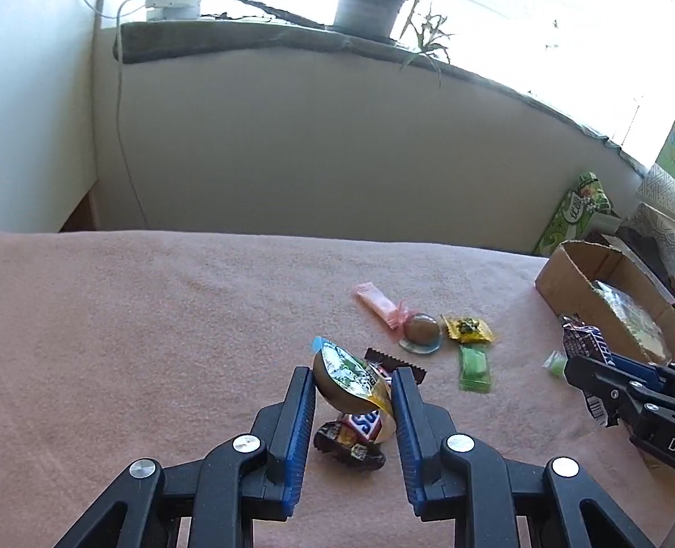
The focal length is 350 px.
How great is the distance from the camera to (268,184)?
67.8 centimetres

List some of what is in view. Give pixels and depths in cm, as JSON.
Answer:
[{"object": "yellow candy", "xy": [469, 329], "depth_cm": 27.2}, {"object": "potted plant", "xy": [368, 9], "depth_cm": 50.8}, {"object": "cloth", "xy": [131, 335], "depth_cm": 20.7}, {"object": "pink sachet", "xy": [380, 303], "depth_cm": 27.9}, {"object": "green candy", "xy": [475, 371], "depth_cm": 24.2}, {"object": "brown jelly cup", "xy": [422, 332], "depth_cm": 25.6}]

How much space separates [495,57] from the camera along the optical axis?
123.5cm

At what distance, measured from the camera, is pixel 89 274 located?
237 mm

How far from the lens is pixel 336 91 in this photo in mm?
583

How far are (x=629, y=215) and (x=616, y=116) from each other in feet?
3.642

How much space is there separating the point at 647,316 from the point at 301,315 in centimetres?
39.2

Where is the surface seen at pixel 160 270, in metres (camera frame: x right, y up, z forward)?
(-0.144, 0.004, 0.259)

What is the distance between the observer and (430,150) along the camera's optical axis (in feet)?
2.289

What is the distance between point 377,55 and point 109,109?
507 mm

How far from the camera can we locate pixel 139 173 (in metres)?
0.597

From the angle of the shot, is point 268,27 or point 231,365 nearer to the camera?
point 231,365

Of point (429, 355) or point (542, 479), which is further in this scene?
point (429, 355)

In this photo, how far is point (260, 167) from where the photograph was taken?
2.131 feet

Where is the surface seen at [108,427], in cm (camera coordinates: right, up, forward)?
(-13.3, -8.6, 15.5)

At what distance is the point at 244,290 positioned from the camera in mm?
264

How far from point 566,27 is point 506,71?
18.36 inches

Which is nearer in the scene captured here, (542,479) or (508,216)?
(542,479)
